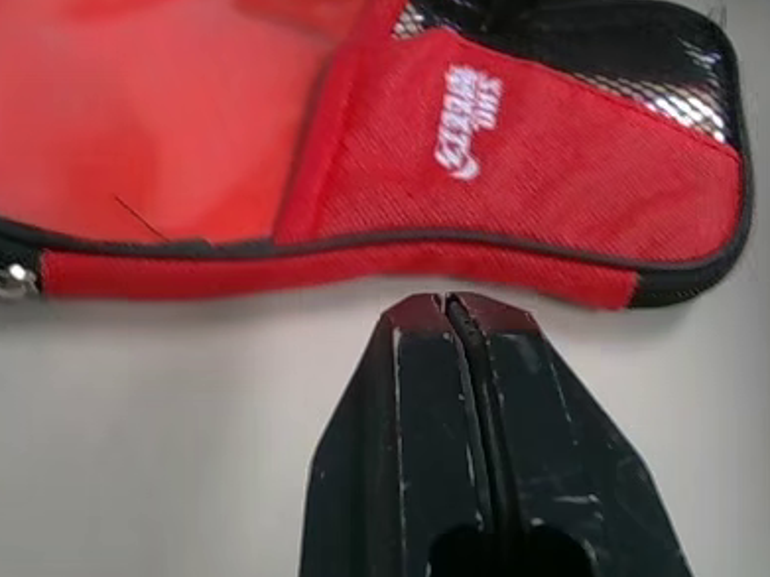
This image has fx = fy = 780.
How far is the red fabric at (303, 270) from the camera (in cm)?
18.9
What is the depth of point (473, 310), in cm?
8.5
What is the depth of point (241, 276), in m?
0.184
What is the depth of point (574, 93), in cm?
23.0
